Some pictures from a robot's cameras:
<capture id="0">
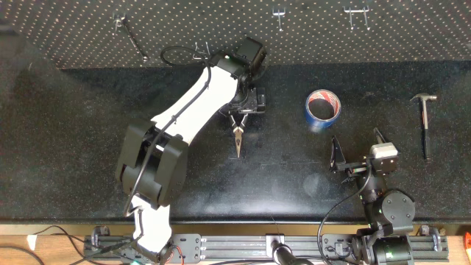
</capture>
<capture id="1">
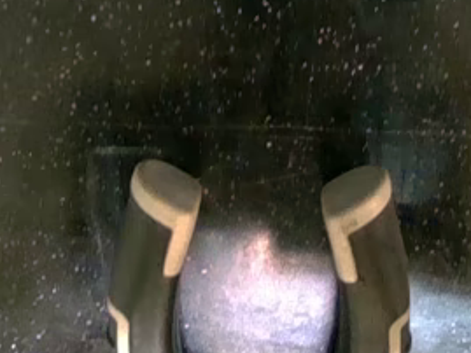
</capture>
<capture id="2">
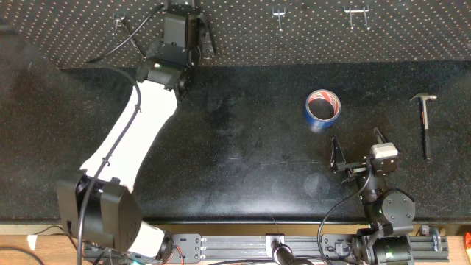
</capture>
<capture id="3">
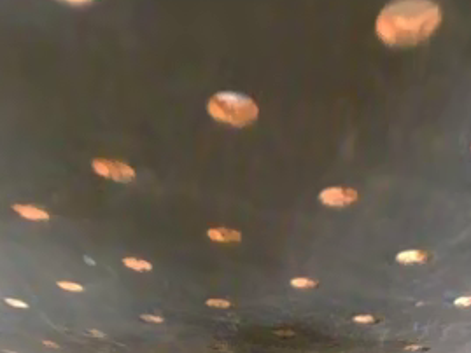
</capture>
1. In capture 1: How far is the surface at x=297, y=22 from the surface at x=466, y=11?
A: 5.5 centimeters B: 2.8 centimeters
B
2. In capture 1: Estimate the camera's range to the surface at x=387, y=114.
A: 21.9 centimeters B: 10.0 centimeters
B
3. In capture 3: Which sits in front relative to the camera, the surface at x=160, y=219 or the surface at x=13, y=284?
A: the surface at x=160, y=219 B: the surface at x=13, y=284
A
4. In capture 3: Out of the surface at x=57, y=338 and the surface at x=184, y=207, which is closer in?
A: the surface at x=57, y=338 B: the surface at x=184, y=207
B
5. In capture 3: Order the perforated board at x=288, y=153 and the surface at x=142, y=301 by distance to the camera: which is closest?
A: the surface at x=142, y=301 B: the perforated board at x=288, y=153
B
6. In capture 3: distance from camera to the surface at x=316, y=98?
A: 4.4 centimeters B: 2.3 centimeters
A
